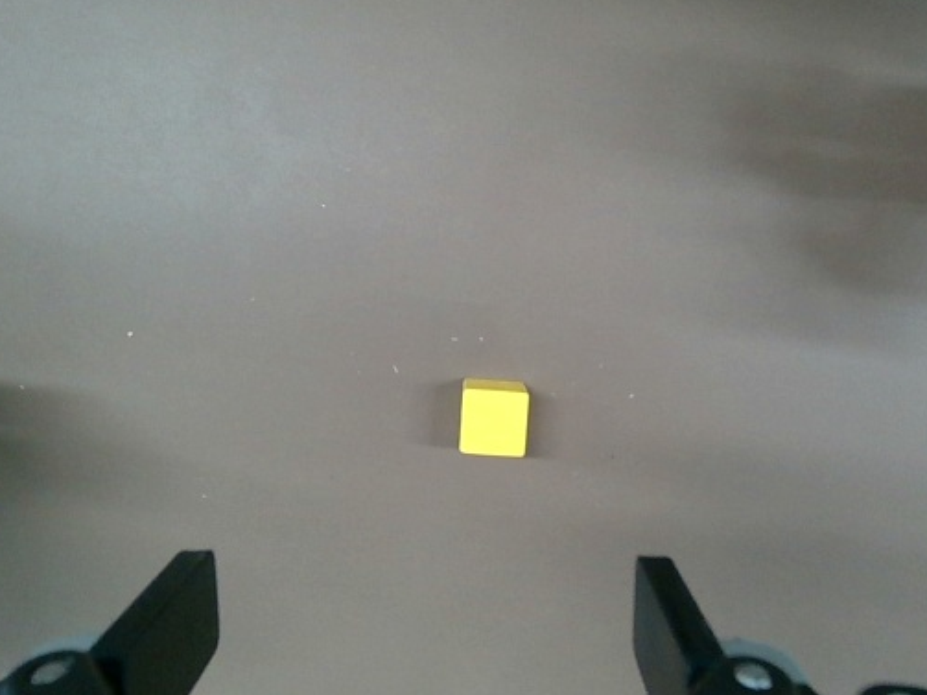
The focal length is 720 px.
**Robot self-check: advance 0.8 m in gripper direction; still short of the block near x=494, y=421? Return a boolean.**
False

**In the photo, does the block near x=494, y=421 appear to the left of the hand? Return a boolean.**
False

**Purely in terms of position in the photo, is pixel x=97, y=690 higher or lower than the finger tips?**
Lower

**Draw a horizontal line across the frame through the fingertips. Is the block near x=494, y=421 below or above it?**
Above

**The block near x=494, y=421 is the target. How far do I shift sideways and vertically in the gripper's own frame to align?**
0.025 m to the right, then 0.063 m down

